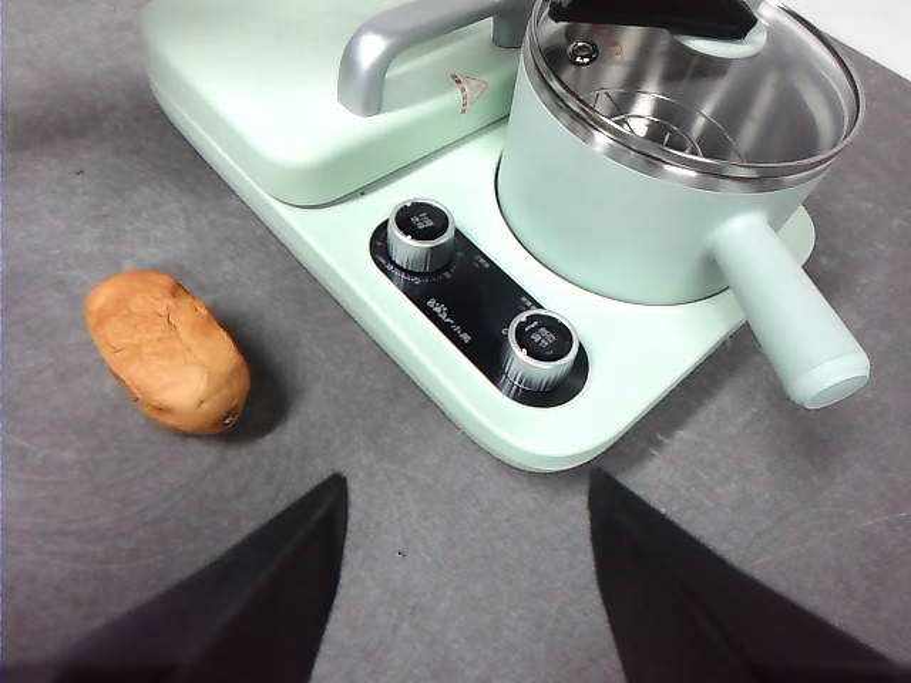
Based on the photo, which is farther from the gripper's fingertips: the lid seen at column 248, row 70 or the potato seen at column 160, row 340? lid
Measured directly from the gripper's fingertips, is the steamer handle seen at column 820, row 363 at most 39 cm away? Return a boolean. true
